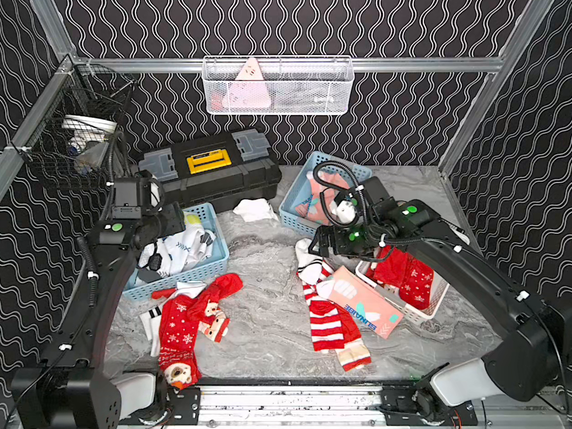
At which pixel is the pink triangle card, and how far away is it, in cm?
(249, 90), 88.2 cm
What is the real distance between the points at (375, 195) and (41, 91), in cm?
82.6
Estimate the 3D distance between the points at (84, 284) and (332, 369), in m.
0.60
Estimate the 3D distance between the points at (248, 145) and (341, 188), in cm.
40.7
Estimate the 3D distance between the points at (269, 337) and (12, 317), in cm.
58.0
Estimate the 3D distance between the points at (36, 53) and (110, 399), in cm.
81.0
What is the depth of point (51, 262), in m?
0.87
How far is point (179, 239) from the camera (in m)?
0.96
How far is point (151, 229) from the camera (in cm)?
64.5
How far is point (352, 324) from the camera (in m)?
0.88
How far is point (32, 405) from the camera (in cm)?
39.0
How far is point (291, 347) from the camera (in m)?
0.84
